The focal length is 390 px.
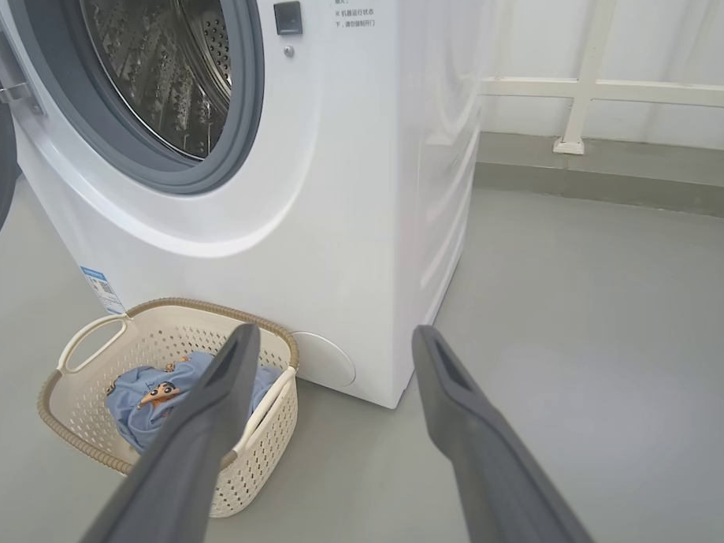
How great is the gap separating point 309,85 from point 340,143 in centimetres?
5.6

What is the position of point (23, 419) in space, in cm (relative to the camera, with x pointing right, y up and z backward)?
(-54.9, -23.8, -54.9)

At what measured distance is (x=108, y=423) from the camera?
0.486 meters

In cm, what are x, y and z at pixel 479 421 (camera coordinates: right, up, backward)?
(2.3, -2.9, -7.6)

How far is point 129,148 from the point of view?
0.495m

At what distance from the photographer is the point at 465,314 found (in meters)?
0.720

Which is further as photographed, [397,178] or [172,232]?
[172,232]

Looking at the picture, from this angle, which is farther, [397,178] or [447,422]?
[397,178]

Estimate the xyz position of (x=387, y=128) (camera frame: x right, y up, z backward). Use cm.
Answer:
(1.9, 11.0, -31.4)

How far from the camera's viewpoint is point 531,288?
772 mm

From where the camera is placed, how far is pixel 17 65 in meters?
0.451

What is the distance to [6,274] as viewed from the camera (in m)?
0.909

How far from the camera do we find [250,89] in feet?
1.183

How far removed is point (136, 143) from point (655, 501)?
0.780m

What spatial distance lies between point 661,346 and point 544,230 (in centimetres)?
37.7

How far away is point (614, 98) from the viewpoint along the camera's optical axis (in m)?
1.057

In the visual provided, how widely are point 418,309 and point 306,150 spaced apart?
0.261 m

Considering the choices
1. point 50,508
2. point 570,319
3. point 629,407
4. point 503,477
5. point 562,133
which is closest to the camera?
point 503,477

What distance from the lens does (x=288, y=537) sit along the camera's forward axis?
41.4cm

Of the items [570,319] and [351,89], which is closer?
[351,89]

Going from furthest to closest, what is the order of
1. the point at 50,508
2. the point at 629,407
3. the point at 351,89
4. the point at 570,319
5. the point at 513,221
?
the point at 513,221, the point at 570,319, the point at 629,407, the point at 50,508, the point at 351,89

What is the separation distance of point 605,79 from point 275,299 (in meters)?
1.054

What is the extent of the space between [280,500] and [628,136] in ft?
4.227
